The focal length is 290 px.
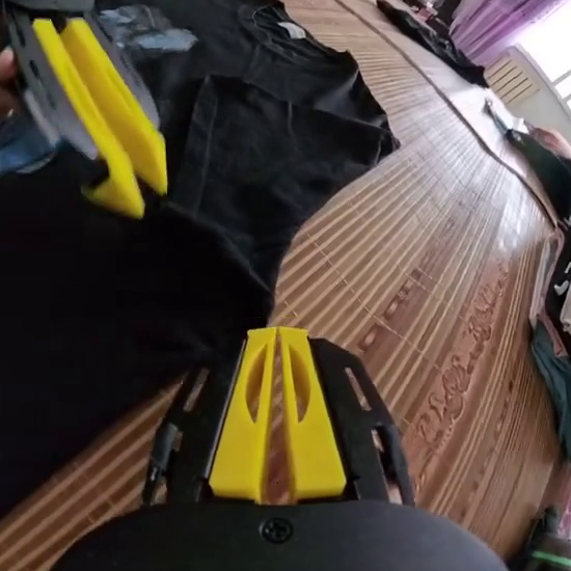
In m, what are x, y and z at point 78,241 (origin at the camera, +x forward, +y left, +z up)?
(0.226, 0.189, 0.042)

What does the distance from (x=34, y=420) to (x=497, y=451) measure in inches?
20.21

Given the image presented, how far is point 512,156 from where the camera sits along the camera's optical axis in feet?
2.484

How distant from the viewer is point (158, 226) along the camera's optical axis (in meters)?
0.256

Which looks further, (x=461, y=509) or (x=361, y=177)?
(x=361, y=177)

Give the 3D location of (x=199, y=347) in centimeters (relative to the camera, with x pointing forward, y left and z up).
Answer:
(23.3, 7.2, -5.1)

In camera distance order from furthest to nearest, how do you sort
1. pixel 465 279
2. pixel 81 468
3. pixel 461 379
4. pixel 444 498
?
pixel 465 279
pixel 461 379
pixel 444 498
pixel 81 468

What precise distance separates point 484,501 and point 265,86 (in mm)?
645

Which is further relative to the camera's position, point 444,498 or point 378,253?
point 378,253

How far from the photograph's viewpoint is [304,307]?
0.287m

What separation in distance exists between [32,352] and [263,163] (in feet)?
1.006

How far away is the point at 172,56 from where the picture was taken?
12.96 inches

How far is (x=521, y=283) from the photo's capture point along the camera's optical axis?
17.47 inches

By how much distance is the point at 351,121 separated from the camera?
1.306 feet

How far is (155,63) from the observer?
312 mm

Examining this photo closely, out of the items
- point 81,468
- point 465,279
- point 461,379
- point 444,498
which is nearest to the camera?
point 81,468

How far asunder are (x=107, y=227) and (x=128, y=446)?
0.192 m

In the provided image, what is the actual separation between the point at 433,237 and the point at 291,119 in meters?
0.269

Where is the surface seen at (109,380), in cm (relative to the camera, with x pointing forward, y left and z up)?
(20.0, 14.0, -7.5)

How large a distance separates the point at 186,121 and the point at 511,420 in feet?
1.940

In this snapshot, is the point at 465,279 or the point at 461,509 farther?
the point at 465,279

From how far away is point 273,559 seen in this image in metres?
0.037

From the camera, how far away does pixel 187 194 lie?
0.920ft
